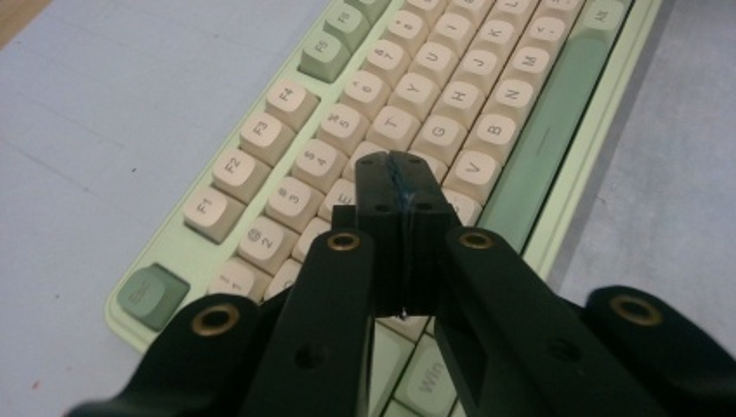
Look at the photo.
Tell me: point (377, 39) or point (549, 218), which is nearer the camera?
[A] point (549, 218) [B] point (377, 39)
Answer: A
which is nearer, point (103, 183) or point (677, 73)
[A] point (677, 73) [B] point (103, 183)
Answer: A
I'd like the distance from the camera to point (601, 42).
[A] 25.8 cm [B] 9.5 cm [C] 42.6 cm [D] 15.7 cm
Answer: D
